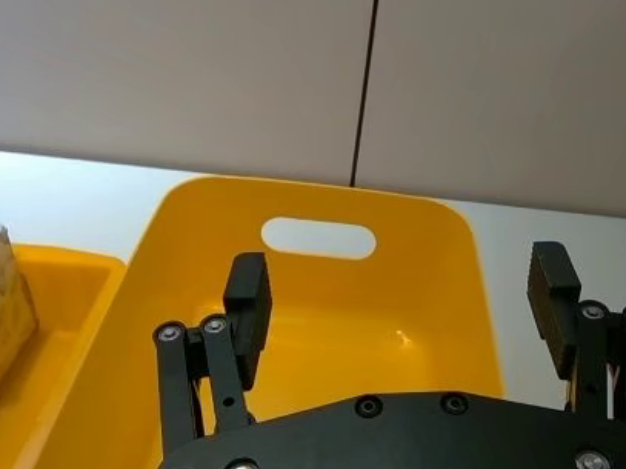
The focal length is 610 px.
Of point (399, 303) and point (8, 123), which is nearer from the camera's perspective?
point (399, 303)

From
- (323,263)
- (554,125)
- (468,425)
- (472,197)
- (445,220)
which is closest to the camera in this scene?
(468,425)

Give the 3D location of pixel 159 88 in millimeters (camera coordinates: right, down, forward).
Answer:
(-140, -134, 565)

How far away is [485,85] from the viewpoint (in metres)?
0.514

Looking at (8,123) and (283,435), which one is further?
(8,123)

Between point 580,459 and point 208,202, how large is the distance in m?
0.342

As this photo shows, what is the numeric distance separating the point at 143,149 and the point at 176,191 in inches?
9.18

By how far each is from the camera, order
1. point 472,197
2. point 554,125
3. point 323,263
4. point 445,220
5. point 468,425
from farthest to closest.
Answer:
point 472,197 > point 554,125 > point 323,263 > point 445,220 > point 468,425

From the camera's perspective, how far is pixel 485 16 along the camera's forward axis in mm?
473

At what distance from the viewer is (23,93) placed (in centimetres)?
58.4

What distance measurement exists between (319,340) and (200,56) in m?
0.268

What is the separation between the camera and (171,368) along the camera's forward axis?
6.22 inches

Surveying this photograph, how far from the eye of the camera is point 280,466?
11.3 centimetres

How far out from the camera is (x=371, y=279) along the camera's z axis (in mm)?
465

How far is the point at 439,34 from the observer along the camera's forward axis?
1.611ft

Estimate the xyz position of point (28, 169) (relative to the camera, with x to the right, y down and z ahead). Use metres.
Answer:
(-0.267, -0.062, 0.598)

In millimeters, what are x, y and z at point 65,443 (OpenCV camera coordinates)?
(-113, 96, 296)

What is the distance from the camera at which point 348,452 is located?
113 mm

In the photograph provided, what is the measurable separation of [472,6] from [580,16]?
0.087 metres

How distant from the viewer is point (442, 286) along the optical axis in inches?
17.15

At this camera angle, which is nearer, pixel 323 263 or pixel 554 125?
pixel 323 263

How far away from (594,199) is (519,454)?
21.54 inches

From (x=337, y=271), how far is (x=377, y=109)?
0.172m
